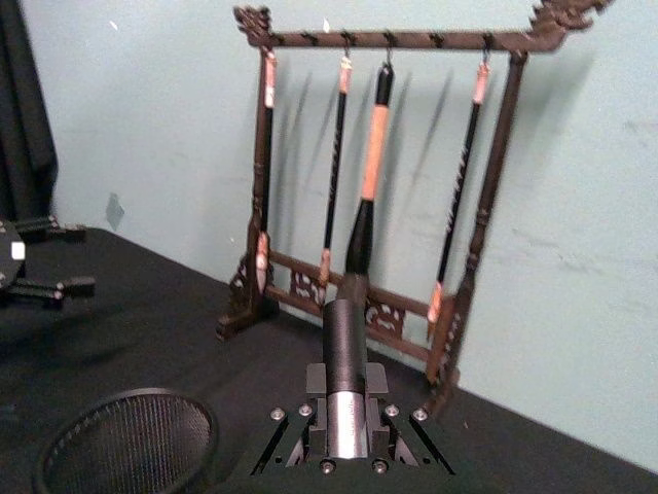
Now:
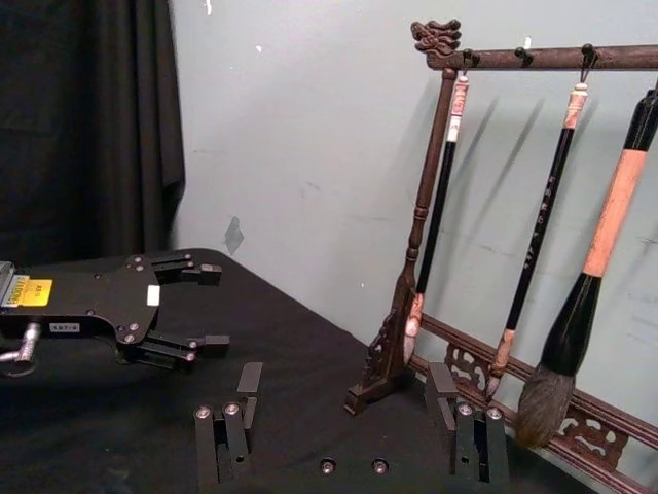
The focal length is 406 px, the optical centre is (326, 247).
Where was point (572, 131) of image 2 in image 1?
[345, 95]
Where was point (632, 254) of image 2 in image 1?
[407, 185]
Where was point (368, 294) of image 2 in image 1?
[237, 247]
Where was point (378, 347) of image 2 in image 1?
[238, 282]
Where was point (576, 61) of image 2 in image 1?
[342, 42]
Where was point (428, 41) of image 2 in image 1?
[246, 24]
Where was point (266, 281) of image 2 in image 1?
[150, 250]
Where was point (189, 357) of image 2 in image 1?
[57, 296]
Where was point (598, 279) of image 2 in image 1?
[371, 202]
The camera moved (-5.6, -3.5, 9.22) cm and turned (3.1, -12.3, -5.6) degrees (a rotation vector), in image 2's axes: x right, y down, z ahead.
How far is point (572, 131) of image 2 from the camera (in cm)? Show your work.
Match in image 1: (345, 95)
Lens distortion: small
With the camera's turn undone = (345, 95) rotated by (-3.1, 12.3, 5.6) degrees = (448, 121)
Shift in x = 448 - 572 = -124 px
Pixels from centre = 448 - 326 = 122 px
Depth = (focal length * move right - pixels from centre * move ahead) / shift = (406 * (-5.6) - 122 * 9.22) / (-124) = (-2273.6 - 1124.84) / (-124) = -3398.44 / (-124) = 27.4 cm
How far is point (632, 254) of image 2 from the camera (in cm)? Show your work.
Match in image 1: (407, 185)
Lens distortion: small
With the camera's turn undone = (407, 185) rotated by (-3.1, 12.3, 5.6) degrees = (507, 217)
Shift in x = 507 - 632 = -125 px
Pixels from centre = 507 - 326 = 181 px
Depth = (focal length * move right - pixels from centre * move ahead) / shift = (406 * (-5.6) - 181 * 9.22) / (-125) = (-2273.6 - 1668.82) / (-125) = -3942.42 / (-125) = 31.5 cm
